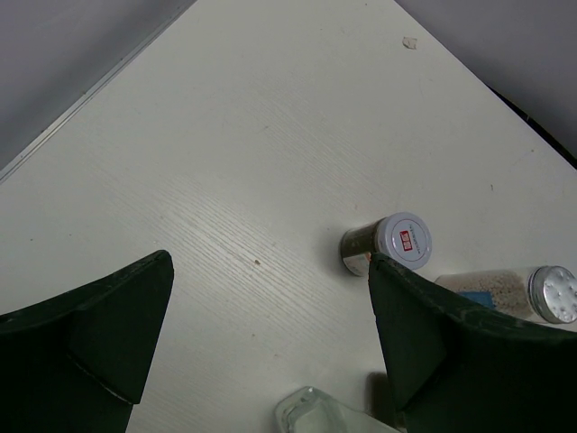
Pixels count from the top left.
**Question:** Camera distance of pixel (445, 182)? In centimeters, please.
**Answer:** It's roughly 53cm from the lens.

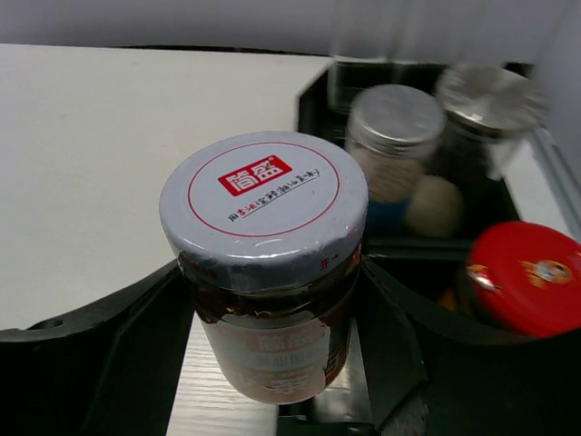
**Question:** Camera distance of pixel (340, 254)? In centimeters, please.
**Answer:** It's roughly 9cm from the lens.

